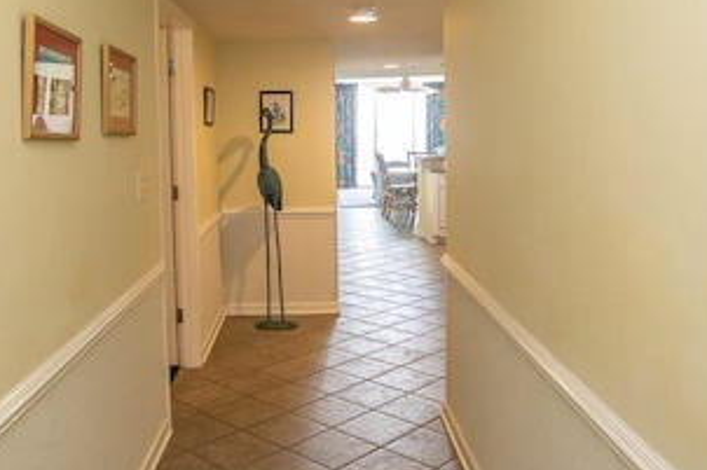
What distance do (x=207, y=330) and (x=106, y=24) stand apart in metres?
2.67

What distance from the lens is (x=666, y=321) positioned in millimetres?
1227

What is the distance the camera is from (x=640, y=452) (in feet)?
4.35

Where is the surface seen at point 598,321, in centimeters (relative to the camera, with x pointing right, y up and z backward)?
(53, -18, -151)

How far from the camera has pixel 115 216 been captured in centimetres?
233

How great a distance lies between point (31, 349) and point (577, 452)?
1343 millimetres

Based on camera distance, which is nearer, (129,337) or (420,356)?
(129,337)

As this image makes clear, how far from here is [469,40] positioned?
8.45 ft

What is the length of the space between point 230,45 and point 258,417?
9.48ft

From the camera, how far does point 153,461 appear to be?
2.88 meters

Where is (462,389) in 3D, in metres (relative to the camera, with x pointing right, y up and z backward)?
(0.47, -0.65, -2.98)

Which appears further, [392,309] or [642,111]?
[392,309]

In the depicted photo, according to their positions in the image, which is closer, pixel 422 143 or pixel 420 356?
pixel 420 356

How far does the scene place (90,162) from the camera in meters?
2.06

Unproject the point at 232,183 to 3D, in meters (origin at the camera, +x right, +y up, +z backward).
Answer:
(-0.95, 0.42, -5.13)

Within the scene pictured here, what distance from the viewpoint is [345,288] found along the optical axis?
6183mm

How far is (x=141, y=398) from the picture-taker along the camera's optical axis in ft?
8.98

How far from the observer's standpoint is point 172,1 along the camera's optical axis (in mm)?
3212

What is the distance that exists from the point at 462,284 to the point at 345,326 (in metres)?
2.23

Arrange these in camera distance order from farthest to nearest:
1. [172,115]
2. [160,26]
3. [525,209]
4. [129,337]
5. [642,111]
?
1. [172,115]
2. [160,26]
3. [129,337]
4. [525,209]
5. [642,111]

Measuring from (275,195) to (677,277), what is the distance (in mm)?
3772

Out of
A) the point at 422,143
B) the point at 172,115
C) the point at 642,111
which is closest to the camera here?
the point at 642,111

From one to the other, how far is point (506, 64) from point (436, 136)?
467 inches
